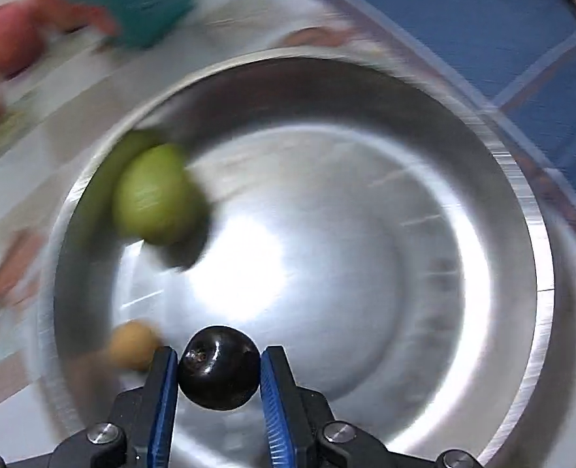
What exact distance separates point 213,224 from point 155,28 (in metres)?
0.172

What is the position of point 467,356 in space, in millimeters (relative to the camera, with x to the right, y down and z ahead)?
(79, 51, 155)

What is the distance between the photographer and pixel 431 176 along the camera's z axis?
0.187 m

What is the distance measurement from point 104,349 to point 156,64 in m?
0.198

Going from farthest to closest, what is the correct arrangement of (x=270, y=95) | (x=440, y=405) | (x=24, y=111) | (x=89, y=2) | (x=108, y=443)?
(x=24, y=111) > (x=89, y=2) > (x=270, y=95) > (x=440, y=405) > (x=108, y=443)

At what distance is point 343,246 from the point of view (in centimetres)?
18.6

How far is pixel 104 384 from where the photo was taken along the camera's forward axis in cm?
16.4

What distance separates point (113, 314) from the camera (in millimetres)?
185

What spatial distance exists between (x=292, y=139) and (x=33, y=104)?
22.3cm

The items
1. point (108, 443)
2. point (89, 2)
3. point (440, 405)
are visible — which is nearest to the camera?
point (108, 443)

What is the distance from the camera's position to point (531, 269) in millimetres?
142

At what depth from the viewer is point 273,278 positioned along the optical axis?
0.608 ft

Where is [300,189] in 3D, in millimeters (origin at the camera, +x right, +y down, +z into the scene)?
(7, -22, 200)

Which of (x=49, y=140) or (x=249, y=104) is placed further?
(x=49, y=140)

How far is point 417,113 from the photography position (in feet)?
0.600

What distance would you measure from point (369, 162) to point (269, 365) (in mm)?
126

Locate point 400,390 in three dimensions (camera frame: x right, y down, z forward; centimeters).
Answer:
(5.0, 6.5, 15.7)

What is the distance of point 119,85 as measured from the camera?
254mm

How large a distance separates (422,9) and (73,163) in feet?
0.864

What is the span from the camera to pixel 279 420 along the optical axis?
3.32 inches

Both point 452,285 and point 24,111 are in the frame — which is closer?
point 452,285

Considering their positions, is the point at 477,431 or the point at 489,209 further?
the point at 489,209

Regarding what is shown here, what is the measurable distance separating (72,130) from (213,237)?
0.142 metres
